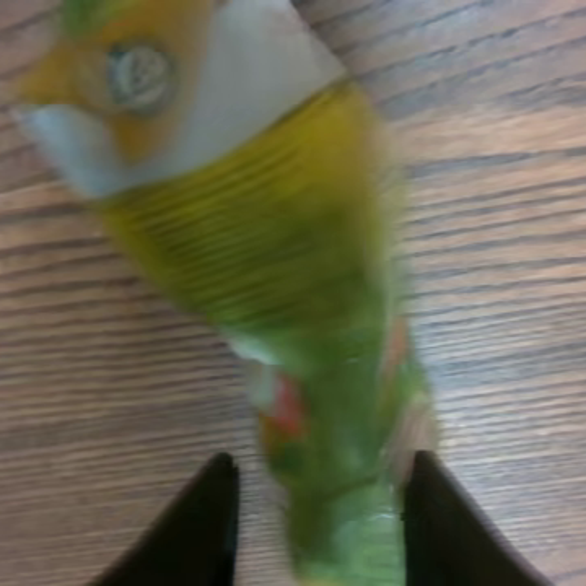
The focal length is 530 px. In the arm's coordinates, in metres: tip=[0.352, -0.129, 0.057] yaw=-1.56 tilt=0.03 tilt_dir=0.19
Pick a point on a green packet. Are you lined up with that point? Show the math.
Green packet: at (197, 114)
Spot straight below the gripper: (308, 425)
Offset right in the picture ≈ -0.017 m
Offset up in the picture ≈ 0.062 m
Picture right, in the arm's axes = (cos(yaw), sin(yaw)) = (cos(-1.56), sin(-1.56)) = (0.011, -1.000)
Picture up, in the arm's axes = (-sin(yaw), cos(yaw)) = (1.000, 0.011)
Move = offset right × picture right + offset up × picture up = -0.017 × (0.011, -1.000) + 0.062 × (1.000, 0.011) = (0.062, 0.018) m
Target = tip + move = (0.352, -0.129) + (0.062, 0.018) = (0.414, -0.111) m
Length of the move = √(0.062² + 0.018²) = 0.065 m
Lined up (within 0.02 m)? 0.065 ≥ 0.02, so no
